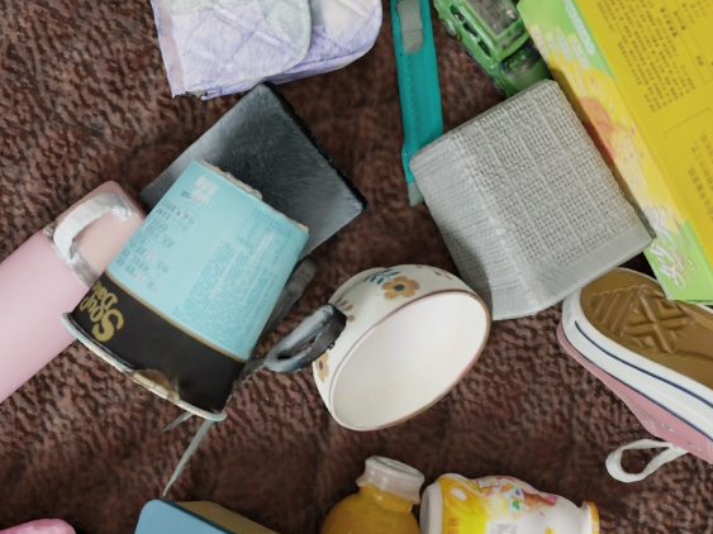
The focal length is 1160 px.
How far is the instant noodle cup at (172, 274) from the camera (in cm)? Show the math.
Opposite edges: (258, 193), (134, 380)
Actual size ~ 12.7 cm
Size in pixels = sqrt((258 - 134)**2 + (380 - 193)**2) = 224 px
Distance = focal length * actual size / size in pixels = 1160 * 12.7 / 224 = 65.8 cm
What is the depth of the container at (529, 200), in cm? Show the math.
Opposite edges: (473, 117), (577, 290)
Actual size ~ 12.1 cm
Size in pixels = sqrt((577 - 473)**2 + (290 - 117)**2) = 202 px
Distance = focal length * actual size / size in pixels = 1160 * 12.1 / 202 = 69.5 cm
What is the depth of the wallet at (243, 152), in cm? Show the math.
Opposite edges: (148, 208), (277, 89)
Actual size ~ 10.7 cm
Size in pixels = sqrt((277 - 148)**2 + (208 - 89)**2) = 176 px
Distance = focal length * actual size / size in pixels = 1160 * 10.7 / 176 = 70.5 cm
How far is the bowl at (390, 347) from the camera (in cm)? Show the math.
Opposite edges: (315, 359), (477, 358)
Actual size ~ 9.9 cm
Size in pixels = sqrt((477 - 315)**2 + (359 - 358)**2) = 162 px
Distance = focal length * actual size / size in pixels = 1160 * 9.9 / 162 = 70.9 cm
